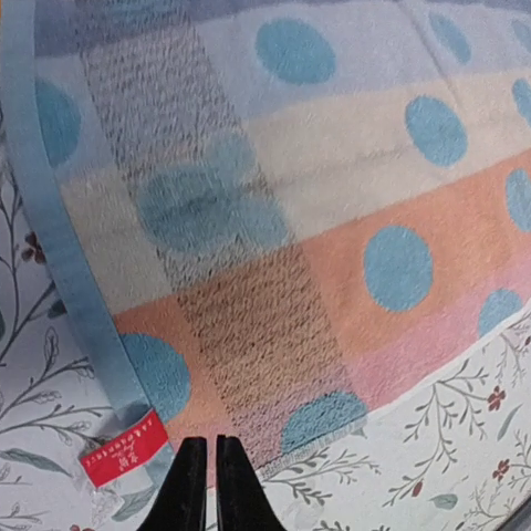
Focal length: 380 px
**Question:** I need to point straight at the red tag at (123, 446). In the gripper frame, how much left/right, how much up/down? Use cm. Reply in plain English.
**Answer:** The in-plane displacement from the gripper axis to the red tag at (123, 446) amounts to 3.6 centimetres to the left and 4.1 centimetres down.

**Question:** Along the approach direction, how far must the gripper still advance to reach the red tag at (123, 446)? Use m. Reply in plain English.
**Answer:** The fingertips would draw level with the red tag at (123, 446) after a forward move of 0.030 metres.

